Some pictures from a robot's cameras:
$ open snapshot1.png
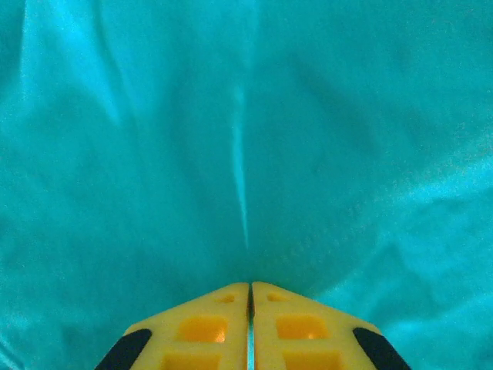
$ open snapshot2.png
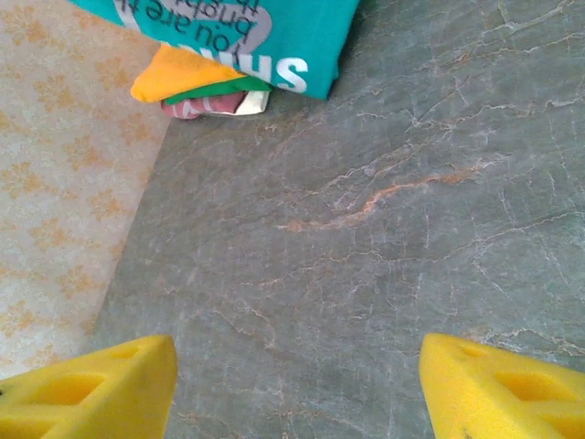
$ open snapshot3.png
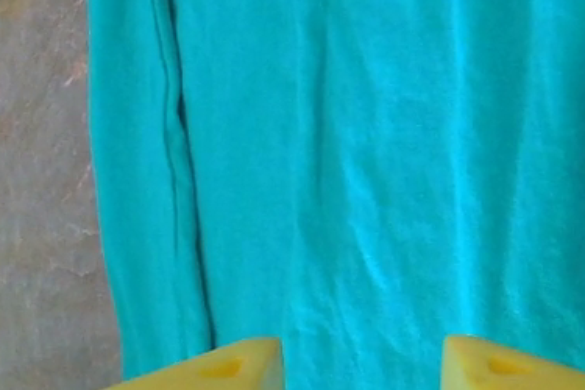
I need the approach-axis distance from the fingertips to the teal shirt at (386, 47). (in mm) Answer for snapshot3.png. 82 mm
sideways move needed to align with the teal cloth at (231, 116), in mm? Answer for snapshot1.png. left: 6 mm
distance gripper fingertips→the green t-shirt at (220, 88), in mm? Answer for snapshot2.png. 382 mm
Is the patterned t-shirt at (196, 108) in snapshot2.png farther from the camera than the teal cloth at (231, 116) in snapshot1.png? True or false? true
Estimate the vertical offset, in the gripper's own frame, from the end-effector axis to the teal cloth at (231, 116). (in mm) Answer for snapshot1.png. up: 51 mm
